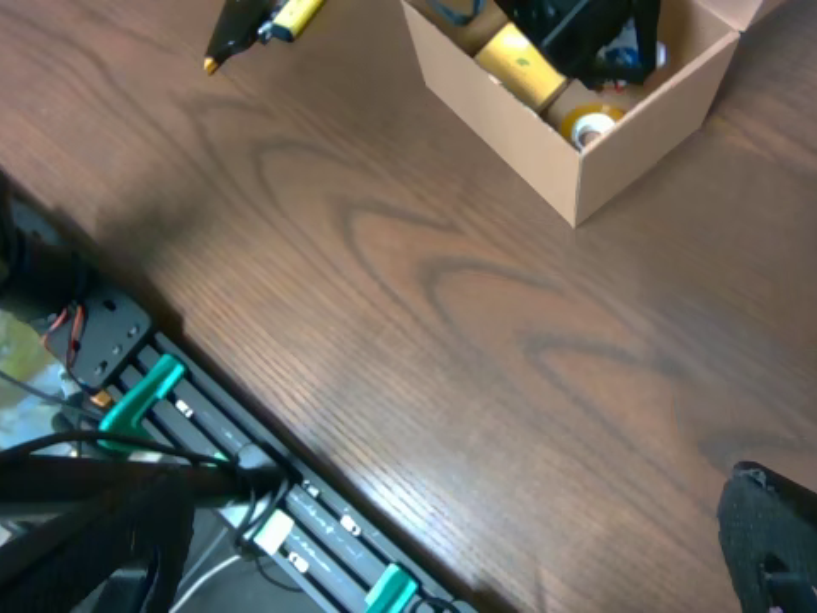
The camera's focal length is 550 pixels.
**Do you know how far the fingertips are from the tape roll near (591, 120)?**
39.8 centimeters.

